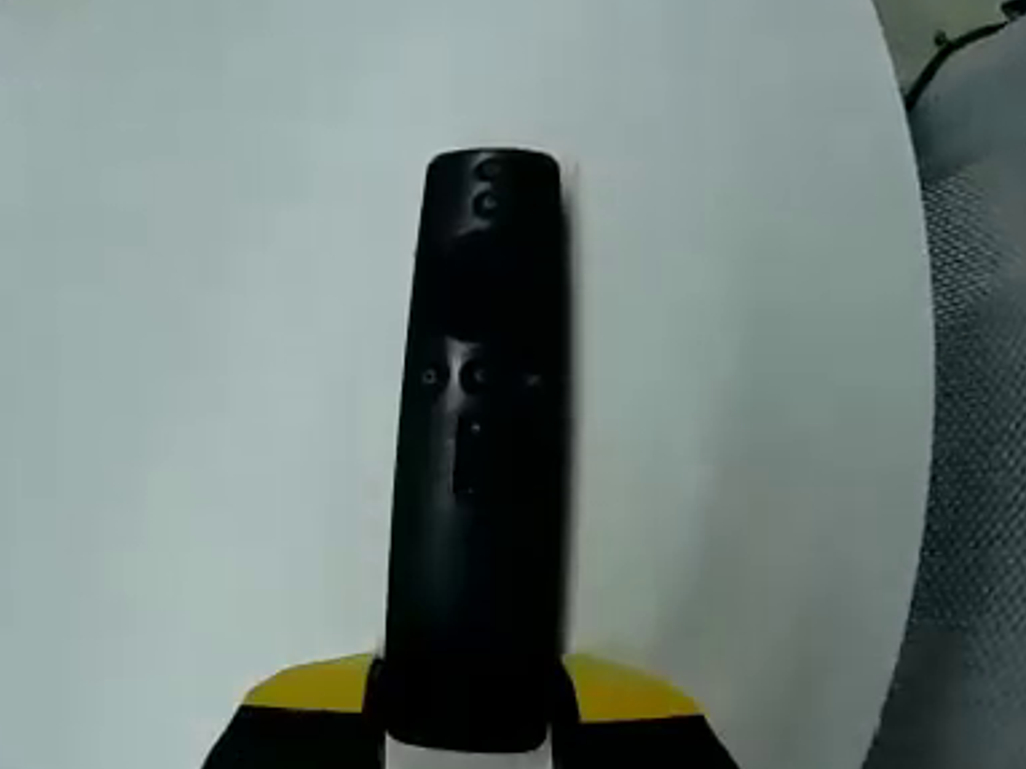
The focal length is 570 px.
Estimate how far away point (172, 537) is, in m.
0.134
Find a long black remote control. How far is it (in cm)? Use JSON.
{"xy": [467, 681], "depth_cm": 10.3}
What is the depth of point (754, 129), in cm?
16.5
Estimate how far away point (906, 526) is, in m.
0.124
